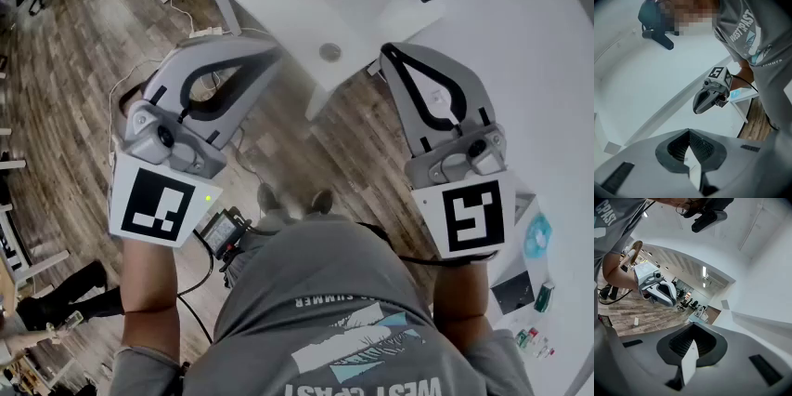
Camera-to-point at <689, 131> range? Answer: 9.6 cm.
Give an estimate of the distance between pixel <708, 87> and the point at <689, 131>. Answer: 19.6 cm.
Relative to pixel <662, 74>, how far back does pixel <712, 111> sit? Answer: 24.9 cm.
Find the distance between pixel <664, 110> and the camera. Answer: 71.5 cm.
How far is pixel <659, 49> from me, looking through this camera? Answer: 59.7 cm.
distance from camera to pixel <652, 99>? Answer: 55.9 cm.
